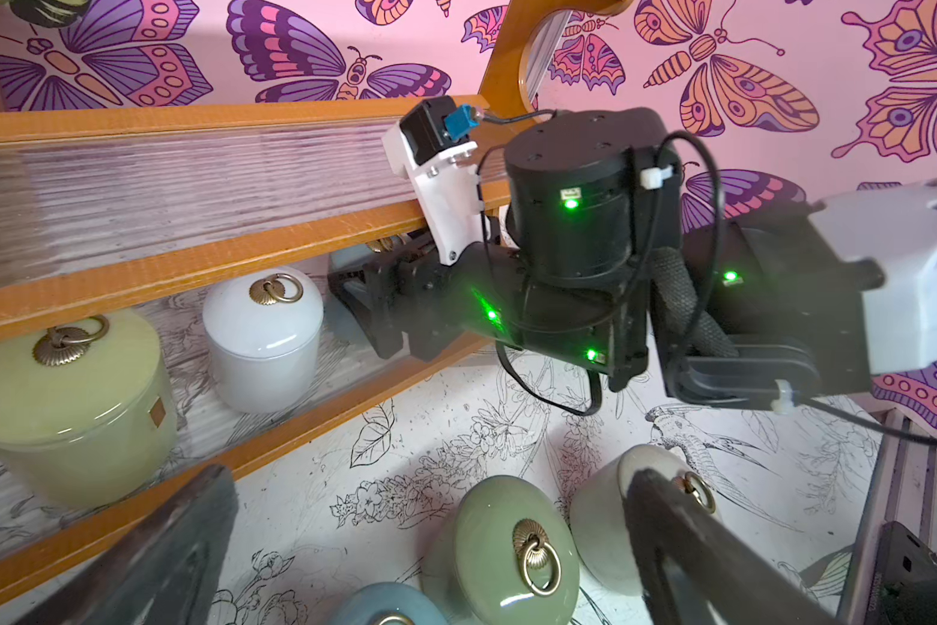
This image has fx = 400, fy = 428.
| the yellow-green tea canister at x=63, y=402 offset left or right of the jaws | left by 17.2 cm |
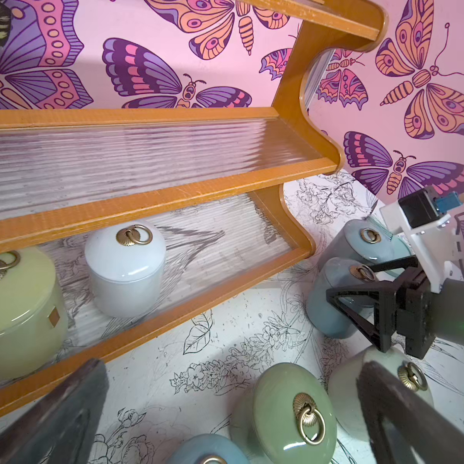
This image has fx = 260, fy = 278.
| the white tea canister offset left or right of the jaws | left by 9.9 cm |
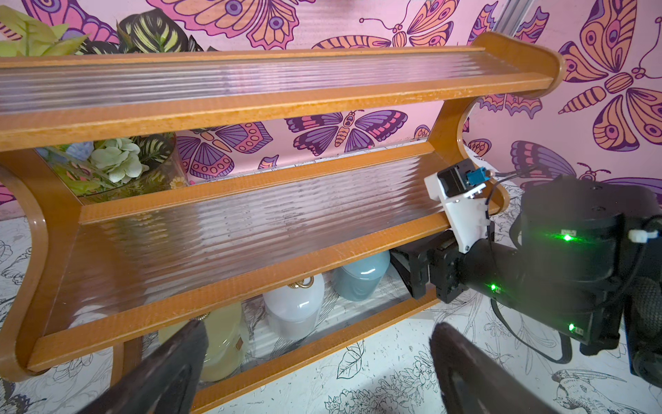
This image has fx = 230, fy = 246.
| the pale yellow-green canister at x=223, y=344 offset left or right of the jaws | left by 9.4 cm |
